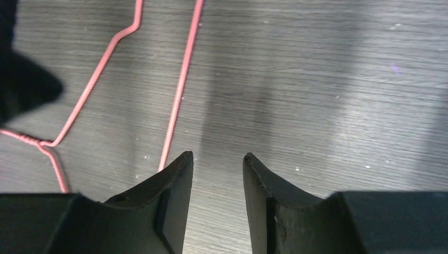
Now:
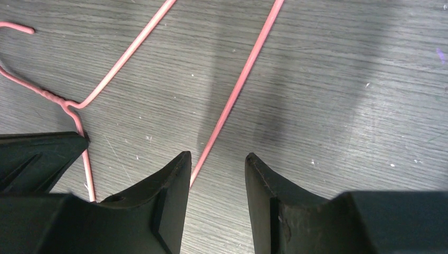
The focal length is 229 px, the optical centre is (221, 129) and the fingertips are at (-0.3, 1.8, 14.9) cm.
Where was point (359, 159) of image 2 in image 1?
[338, 163]
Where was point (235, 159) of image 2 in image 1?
[227, 171]
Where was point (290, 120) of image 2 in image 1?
[273, 132]
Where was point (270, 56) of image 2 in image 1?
[250, 77]
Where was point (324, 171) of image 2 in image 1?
[308, 176]
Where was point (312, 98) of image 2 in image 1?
[290, 112]
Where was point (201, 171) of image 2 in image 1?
[196, 184]
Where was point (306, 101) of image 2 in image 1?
[285, 115]
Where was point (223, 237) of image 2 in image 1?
[223, 246]
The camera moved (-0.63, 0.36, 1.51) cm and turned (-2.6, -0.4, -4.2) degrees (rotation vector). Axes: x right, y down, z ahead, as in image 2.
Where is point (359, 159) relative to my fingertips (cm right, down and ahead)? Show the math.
Match in image 1: (338, 163)
Lens distortion: small
Corrected for the turn = (338, 163) rotated by (2.6, 0.4, 4.2) degrees = (337, 161)
Shift in x = 337 − 359 = -22 px
Pixels from centre = 337 − 221 = 116 px
Depth = (focal length × move right − pixels from centre × move ahead) ÷ shift = (229 × (-0.63) − 116 × 1.51) ÷ (-22) = (-144.27 − 175.16) ÷ (-22) = -319.43 ÷ (-22) = 14.5 cm
Right of the camera = (x − centre x) × depth ÷ focal length = (359 − 221) × 14.5 ÷ 229 = 8.7 cm
Down from the camera = (y − centre y) × depth ÷ focal length = (159 − 129) × 14.5 ÷ 229 = 1.9 cm
From the fingertips = (right, down, depth) − fingertips = (8.7, 1.9, 14.5) − (-0.3, 1.8, 14.9) = (9.0, 0.1, -0.4) cm
Is that point where the fingertips would close? no
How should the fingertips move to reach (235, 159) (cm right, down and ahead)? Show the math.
Match in image 1: (227, 171)
Lens distortion: small
Corrected for the turn = (227, 171) rotated by (2.6, 0.4, 4.2) degrees = (226, 161)
Shift in x = 226 − 235 = -9 px, too small to triangulate
Depth by eye ≈ 16.4 cm
Right of the camera = (x − centre x) × depth ÷ focal length = (235 − 221) × 16.4 ÷ 229 = 1.0 cm
Down from the camera = (y − centre y) × depth ÷ focal length = (159 − 129) × 16.4 ÷ 229 = 2.1 cm
From the fingertips = (right, down, depth) − fingertips = (1.0, 2.1, 16.4) − (-0.3, 1.8, 14.9) = (1.3, 0.3, 1.5) cm
Is that point where the fingertips would close? maybe
